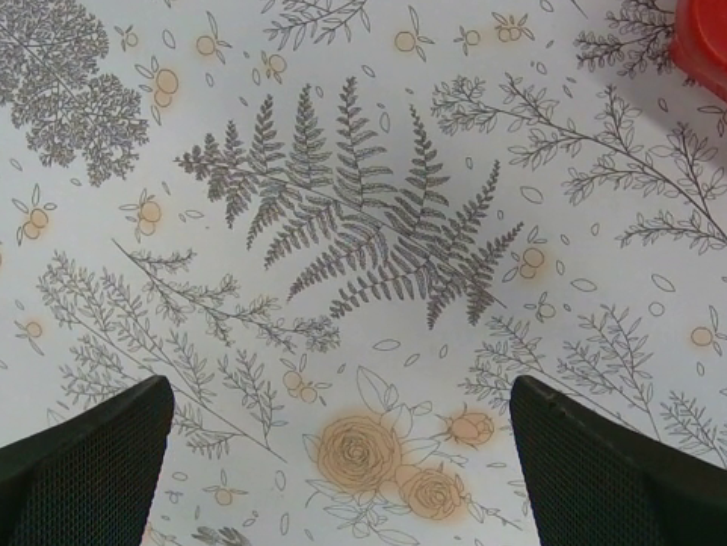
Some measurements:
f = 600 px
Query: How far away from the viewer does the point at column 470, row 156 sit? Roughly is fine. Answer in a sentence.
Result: Relative to the camera, the point at column 470, row 156 sits at a depth of 10 inches.
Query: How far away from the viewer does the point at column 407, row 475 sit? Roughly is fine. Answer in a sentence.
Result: Relative to the camera, the point at column 407, row 475 sits at a depth of 11 inches.
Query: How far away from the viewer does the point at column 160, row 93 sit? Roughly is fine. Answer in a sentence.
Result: Relative to the camera, the point at column 160, row 93 sits at a depth of 11 inches.
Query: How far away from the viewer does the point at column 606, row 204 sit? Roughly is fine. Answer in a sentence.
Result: Relative to the camera, the point at column 606, row 204 sits at a depth of 10 inches.
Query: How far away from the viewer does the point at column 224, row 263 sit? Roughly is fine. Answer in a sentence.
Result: Relative to the camera, the point at column 224, row 263 sits at a depth of 11 inches.
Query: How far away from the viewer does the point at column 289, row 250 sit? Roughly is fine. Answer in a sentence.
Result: Relative to the camera, the point at column 289, row 250 sits at a depth of 11 inches.
